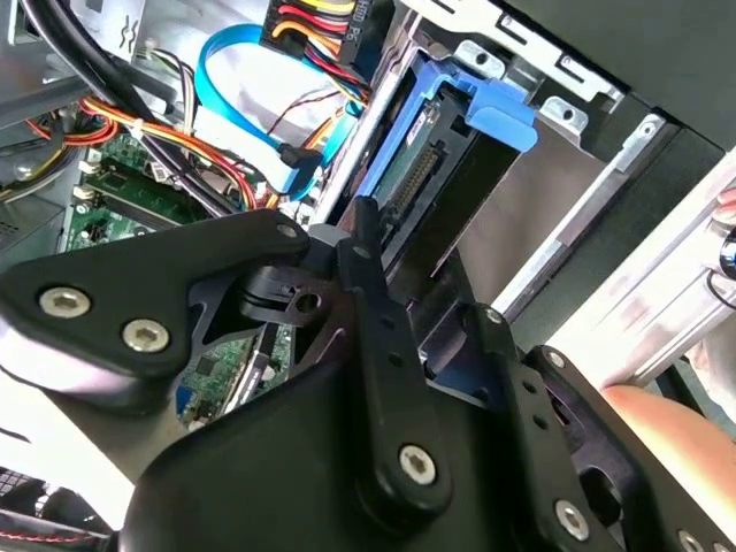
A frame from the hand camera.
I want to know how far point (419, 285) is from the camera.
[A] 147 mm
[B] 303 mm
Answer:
[A]
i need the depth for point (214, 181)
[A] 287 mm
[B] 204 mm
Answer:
[A]
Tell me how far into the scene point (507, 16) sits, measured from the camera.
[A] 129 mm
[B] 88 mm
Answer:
[A]
